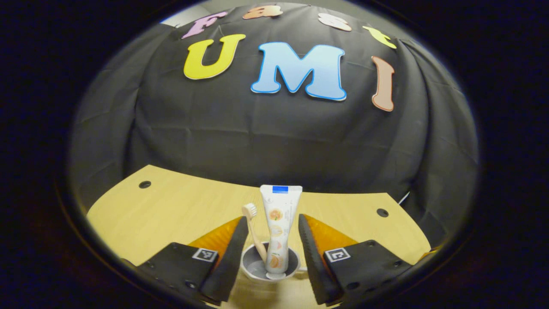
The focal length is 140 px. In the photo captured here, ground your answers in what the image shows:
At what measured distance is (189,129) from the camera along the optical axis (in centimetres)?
59.3

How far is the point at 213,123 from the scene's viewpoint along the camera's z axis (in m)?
0.586

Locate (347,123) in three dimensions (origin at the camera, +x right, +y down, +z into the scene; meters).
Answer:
(0.321, -0.160, 0.522)

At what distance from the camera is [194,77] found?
52.0 cm

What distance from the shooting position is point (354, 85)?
17.86 inches

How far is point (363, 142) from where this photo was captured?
53.5 centimetres

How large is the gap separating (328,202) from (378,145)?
1.340ft

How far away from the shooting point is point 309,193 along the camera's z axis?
51.6 centimetres

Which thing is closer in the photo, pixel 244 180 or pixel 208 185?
pixel 208 185

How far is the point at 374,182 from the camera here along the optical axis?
0.589 metres

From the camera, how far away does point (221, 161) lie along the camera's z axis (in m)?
0.631

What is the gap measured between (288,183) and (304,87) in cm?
50.2

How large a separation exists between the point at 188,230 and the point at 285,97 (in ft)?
2.104

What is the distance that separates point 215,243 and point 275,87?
609mm

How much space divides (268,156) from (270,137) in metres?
0.095

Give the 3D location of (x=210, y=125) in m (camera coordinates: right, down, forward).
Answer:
(-0.309, -0.168, 0.587)

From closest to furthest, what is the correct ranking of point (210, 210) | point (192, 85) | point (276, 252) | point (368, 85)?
point (276, 252), point (210, 210), point (368, 85), point (192, 85)

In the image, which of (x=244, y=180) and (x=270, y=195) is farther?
(x=244, y=180)

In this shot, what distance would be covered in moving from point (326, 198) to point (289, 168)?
0.748 ft

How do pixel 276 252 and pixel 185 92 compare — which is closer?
pixel 276 252

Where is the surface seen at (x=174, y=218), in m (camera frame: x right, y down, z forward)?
(-0.293, 0.207, 0.275)

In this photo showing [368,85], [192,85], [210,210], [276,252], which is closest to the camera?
[276,252]

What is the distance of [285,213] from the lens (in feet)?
0.500
